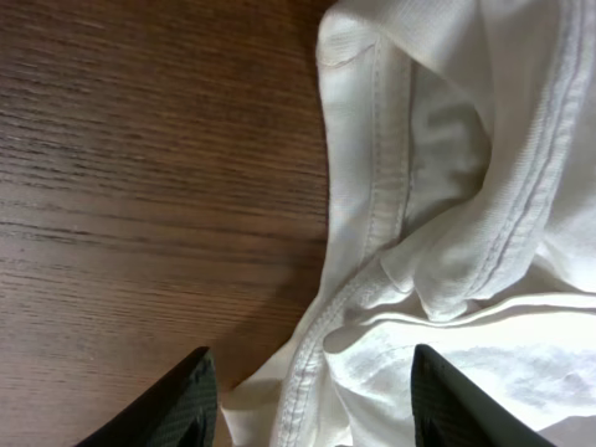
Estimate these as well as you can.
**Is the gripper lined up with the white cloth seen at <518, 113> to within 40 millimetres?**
No

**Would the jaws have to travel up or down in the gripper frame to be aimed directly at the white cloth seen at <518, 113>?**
Up

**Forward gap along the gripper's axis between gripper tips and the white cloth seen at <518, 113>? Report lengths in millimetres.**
About 12 millimetres

